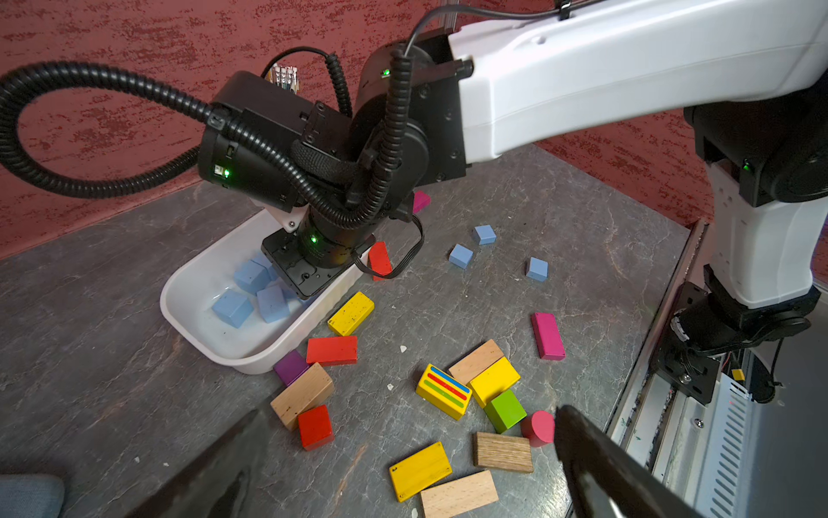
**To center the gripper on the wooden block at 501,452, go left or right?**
Pretty sure it's right.

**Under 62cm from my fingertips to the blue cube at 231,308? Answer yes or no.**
Yes.

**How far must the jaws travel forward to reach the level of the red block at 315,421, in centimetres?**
Still 13.2cm.

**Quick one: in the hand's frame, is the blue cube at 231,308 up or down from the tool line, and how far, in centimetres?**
You'd move 12.9cm down.

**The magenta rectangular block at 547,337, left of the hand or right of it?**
Going by the photo, right.

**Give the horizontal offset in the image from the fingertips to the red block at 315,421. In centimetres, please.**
9.8cm left, more or less.

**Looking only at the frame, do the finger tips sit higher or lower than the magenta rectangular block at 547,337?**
The finger tips are lower in the frame.

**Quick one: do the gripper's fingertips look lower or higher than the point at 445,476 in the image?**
In the image, the gripper's fingertips appear higher than the point at 445,476.

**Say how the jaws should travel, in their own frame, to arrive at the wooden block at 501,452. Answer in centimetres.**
Move 9.7cm right, 22.7cm down and 12.6cm forward.

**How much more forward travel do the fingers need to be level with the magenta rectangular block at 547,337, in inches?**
Roughly 9.6in.

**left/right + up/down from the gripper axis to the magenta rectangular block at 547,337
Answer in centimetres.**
You'd move 18.7cm right and 18.4cm down.

